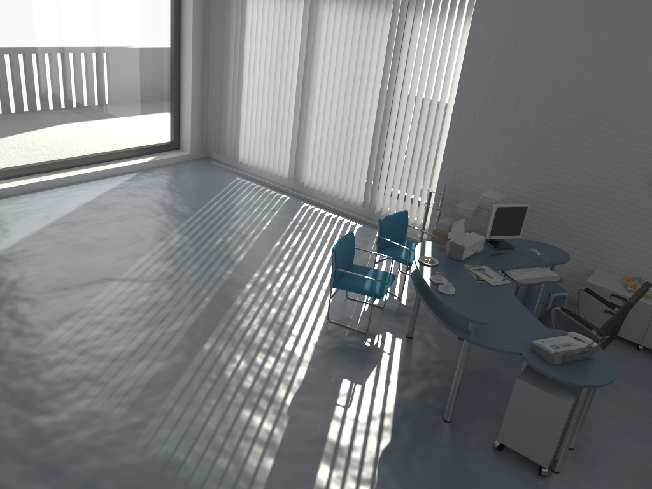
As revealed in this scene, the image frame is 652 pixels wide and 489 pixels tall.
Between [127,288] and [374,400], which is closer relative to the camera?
[374,400]

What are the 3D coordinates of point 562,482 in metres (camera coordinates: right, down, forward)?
(1.54, 1.55, 3.68)

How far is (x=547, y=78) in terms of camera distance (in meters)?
5.59

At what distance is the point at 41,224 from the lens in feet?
20.5

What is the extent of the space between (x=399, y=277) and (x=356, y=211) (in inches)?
72.4

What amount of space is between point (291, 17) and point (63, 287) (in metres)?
4.44

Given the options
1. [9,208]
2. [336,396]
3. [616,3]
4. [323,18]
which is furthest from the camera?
[323,18]

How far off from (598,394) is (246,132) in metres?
5.84

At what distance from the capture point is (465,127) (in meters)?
6.24

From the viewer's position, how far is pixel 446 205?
6340mm

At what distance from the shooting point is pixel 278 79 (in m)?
7.80

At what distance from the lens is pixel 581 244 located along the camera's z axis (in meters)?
5.81

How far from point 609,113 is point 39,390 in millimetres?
5364

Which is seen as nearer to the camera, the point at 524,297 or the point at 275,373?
the point at 275,373

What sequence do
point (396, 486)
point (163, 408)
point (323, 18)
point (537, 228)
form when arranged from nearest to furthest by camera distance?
point (396, 486), point (163, 408), point (537, 228), point (323, 18)

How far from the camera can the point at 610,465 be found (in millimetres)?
3873

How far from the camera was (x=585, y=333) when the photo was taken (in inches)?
182

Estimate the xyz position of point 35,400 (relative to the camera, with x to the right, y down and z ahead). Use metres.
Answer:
(-1.96, 1.05, 3.80)

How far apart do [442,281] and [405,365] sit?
93cm

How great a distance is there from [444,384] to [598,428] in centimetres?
115

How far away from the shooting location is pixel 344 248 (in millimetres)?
5118

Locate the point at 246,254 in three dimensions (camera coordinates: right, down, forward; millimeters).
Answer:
(-866, 108, 6169)

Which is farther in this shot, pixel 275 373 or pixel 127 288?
pixel 127 288
